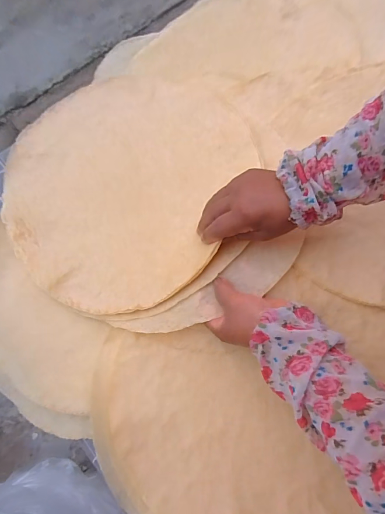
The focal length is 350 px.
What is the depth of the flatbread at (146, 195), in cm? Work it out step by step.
Endpoints: (7, 164), (260, 164)
Physical span: about 35.1 cm
Span in the image = 260 - 7 = 253 px
Depth = focal length * physical span / span in the image = 350 * 35.1 / 253 = 48.6 cm
